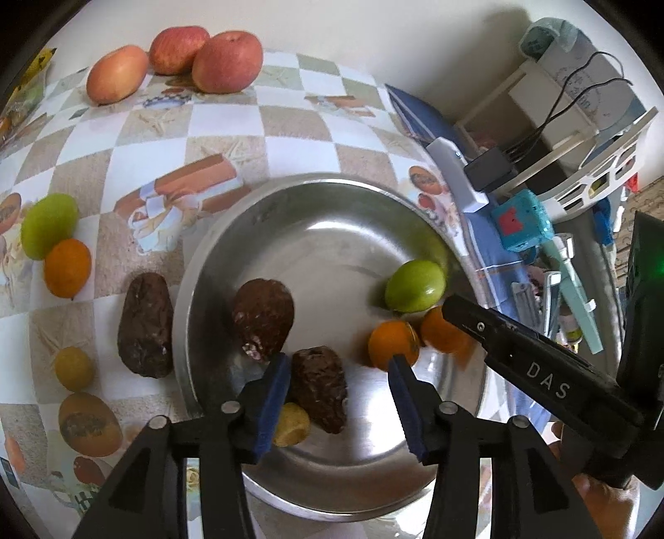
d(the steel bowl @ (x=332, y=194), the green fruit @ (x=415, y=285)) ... 88 millimetres.
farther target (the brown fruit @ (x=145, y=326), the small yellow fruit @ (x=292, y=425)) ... The small yellow fruit.
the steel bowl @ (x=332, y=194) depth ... 175 millimetres.
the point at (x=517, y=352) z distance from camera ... 82 millimetres.
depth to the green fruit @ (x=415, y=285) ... 176 millimetres.
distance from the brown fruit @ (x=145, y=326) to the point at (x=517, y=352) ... 164 millimetres.
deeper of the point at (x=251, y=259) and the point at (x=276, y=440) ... The point at (x=251, y=259).
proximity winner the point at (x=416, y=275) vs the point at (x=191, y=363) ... The point at (x=191, y=363).
